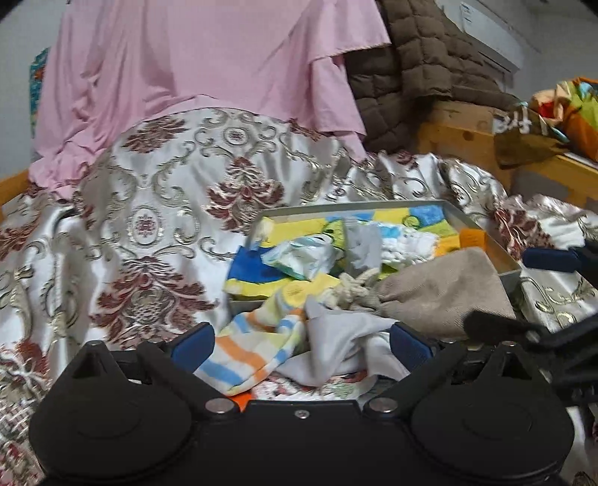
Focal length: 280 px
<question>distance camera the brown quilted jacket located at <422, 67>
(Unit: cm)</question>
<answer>Depth: 53.6 centimeters.</answer>
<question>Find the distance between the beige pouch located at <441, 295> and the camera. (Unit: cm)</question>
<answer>19.5 centimeters, roughly.</answer>
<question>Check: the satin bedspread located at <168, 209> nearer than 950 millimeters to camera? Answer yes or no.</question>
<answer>yes</answer>
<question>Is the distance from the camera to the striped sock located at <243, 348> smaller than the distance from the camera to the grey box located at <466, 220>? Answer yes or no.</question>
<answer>yes</answer>
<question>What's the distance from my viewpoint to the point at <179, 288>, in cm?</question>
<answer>31.1 centimeters or so.</answer>
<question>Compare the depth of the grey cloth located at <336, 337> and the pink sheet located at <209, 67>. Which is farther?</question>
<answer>That's the pink sheet.</answer>
